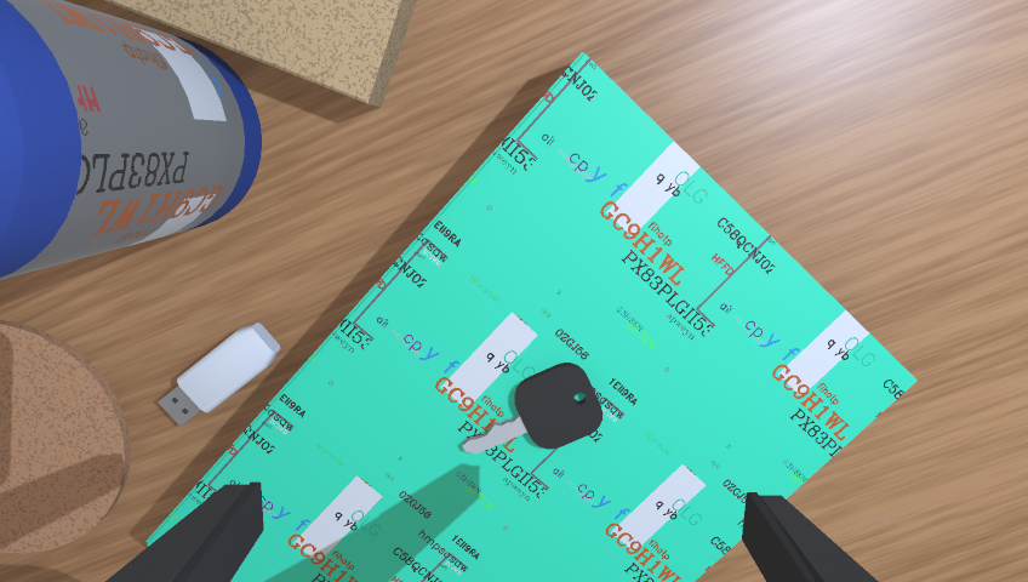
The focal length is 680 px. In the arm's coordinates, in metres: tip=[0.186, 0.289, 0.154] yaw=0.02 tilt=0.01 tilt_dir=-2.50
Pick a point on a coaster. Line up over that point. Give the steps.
Coaster: at (55, 441)
Where the gripper would land: (510, 355)
Offset right in the image ≈ -0.168 m
Offset up in the image ≈ -0.046 m
Image right, in the arm's axes = (cos(yaw), sin(yaw)) = (cos(0.02), sin(0.02)) = (1.000, 0.020)
Image up, in the arm's axes = (-sin(yaw), cos(yaw)) = (-0.020, 1.000)
Move = offset right · image right + offset up · image up = -0.168 · (1.000, 0.020) + (-0.046) · (-0.020, 1.000) = (-0.167, -0.049) m
New position = tip + move = (0.186, 0.289) + (-0.167, -0.049) = (0.019, 0.240) m
Length of the move = √((-0.167)² + (-0.049)²) = 0.174 m
Already lined up (within 0.02 m)? 0.174 ≥ 0.02, so no
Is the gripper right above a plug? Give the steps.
Plug: at (221, 372)
Where the gripper would land: (510, 355)
Offset right in the image ≈ -0.101 m
Offset up in the image ≈ -0.015 m
Image right, in the arm's axes = (cos(yaw), sin(yaw)) = (cos(0.02), sin(0.02)) = (1.000, 0.020)
Image up, in the arm's axes = (-sin(yaw), cos(yaw)) = (-0.020, 1.000)
Move = offset right · image right + offset up · image up = -0.101 · (1.000, 0.020) + (-0.015) · (-0.020, 1.000) = (-0.101, -0.017) m
New position = tip + move = (0.186, 0.289) + (-0.101, -0.017) = (0.085, 0.272) m
Length of the move = √((-0.101)² + (-0.017)²) = 0.102 m
Lined up (within 0.02 m)? 0.102 ≥ 0.02, so no
